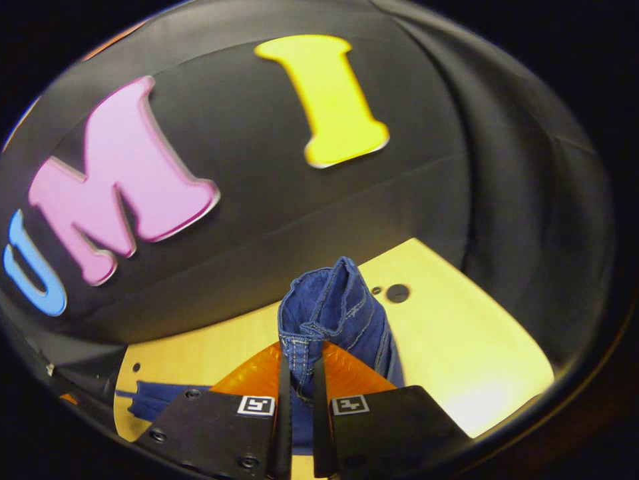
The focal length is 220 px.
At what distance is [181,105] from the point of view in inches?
7.41

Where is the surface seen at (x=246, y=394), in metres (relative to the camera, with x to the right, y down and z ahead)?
(-0.029, 0.075, 0.064)

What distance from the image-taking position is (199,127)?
219 mm

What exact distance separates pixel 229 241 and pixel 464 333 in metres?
0.42

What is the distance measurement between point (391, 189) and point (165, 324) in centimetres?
64.2

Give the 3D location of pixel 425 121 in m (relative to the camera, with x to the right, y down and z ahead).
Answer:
(0.221, -0.268, 0.329)

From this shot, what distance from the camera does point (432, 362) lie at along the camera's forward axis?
0.721 feet

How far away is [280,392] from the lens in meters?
0.07

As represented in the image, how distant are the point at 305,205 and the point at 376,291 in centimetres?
21.7

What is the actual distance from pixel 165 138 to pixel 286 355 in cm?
32.2

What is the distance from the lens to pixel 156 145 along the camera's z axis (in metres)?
0.20

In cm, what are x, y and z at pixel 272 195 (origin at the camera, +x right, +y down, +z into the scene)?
(-7.3, -8.1, 32.2)

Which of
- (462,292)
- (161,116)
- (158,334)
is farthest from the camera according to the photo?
(158,334)

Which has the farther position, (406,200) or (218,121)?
(406,200)

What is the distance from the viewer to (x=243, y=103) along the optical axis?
224mm

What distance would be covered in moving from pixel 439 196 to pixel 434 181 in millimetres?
51

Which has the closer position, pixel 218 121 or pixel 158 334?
pixel 218 121

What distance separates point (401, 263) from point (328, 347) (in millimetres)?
334

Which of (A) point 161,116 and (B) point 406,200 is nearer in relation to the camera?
(A) point 161,116

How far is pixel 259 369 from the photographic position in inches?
3.48

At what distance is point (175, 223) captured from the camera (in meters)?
0.28

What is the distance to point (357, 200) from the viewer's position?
0.38 m

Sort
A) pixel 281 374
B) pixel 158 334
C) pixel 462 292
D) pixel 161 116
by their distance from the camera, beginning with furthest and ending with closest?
pixel 158 334, pixel 462 292, pixel 161 116, pixel 281 374
